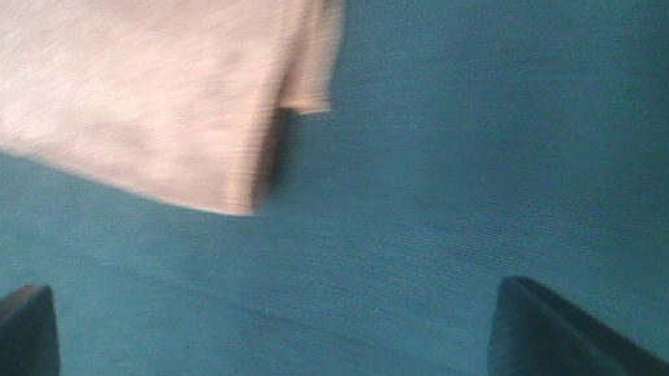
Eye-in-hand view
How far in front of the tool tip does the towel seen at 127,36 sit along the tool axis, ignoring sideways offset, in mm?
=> Around 209 mm
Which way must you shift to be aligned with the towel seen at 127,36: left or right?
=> Left
